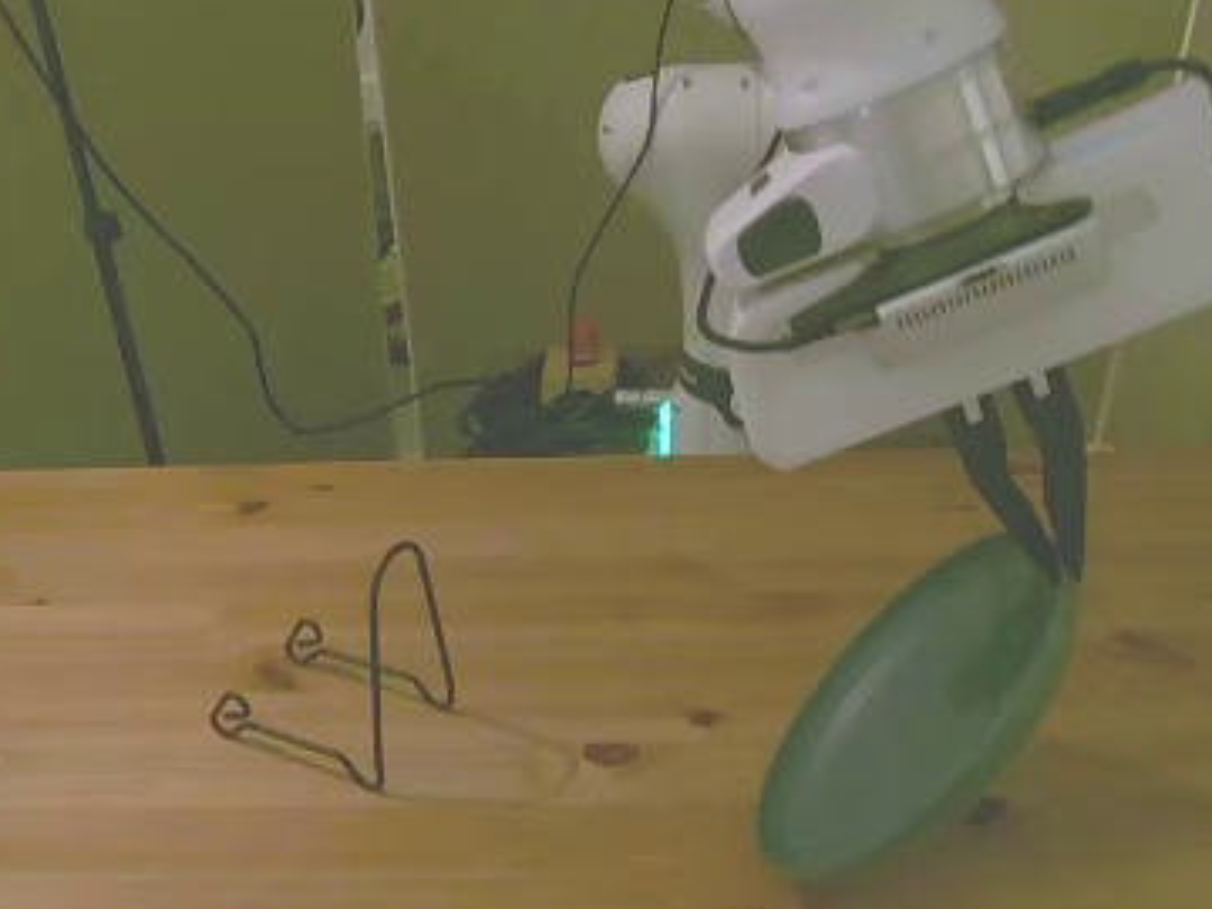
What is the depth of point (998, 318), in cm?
50.1
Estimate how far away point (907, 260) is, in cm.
48.6
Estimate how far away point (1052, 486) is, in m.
0.535
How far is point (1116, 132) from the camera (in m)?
0.472
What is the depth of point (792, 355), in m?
0.517
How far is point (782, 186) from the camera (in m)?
0.492
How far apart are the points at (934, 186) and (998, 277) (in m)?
0.058
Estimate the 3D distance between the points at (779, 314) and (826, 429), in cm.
5.4
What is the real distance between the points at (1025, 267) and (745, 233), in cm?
10.8
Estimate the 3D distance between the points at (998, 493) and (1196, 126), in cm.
15.4
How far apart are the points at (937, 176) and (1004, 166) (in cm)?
2.5
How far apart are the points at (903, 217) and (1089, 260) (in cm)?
8.0
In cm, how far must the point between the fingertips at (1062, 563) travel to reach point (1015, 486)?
5.0
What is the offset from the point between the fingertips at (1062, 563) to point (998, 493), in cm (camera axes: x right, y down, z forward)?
-3.5, -2.9, -2.3
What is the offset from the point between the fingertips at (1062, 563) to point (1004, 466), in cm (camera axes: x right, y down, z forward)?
-3.4, -4.0, -2.8
